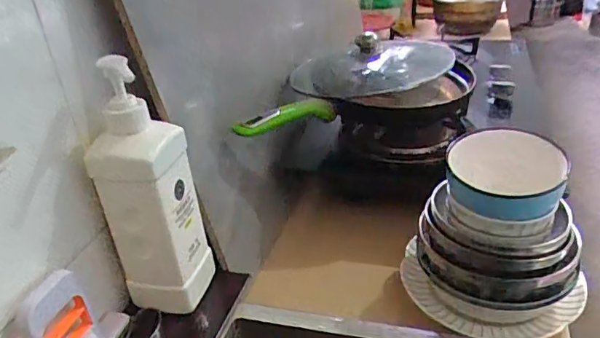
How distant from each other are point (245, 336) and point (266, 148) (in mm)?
266

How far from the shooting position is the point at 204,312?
1.983 ft

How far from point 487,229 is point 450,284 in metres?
0.07

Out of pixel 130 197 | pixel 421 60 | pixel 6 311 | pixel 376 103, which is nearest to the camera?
pixel 6 311

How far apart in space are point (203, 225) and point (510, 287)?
0.34 meters

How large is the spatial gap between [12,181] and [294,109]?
0.35 meters

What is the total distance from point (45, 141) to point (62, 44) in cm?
9.2

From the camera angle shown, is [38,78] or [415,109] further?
[415,109]

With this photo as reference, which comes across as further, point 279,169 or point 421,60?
point 421,60

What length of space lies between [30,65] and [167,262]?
0.771 feet

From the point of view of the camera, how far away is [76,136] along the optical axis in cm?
49.1

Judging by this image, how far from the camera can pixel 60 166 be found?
0.48 m

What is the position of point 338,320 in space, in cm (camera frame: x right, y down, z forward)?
(4.3, 16.8, 56.6)

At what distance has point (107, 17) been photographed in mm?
493

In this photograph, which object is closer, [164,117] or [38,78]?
[38,78]

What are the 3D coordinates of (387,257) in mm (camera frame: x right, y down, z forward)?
(145, 146, 838)

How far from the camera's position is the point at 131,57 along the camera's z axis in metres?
0.51

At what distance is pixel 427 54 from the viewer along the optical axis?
2.913ft

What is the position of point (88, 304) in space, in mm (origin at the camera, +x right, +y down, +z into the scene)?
(-211, 135, 506)

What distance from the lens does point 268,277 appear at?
27.39 inches

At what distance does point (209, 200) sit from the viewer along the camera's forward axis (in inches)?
23.94

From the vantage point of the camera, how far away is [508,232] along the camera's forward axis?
0.52m

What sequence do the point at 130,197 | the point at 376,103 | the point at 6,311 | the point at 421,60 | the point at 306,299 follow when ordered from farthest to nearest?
the point at 421,60
the point at 376,103
the point at 306,299
the point at 130,197
the point at 6,311
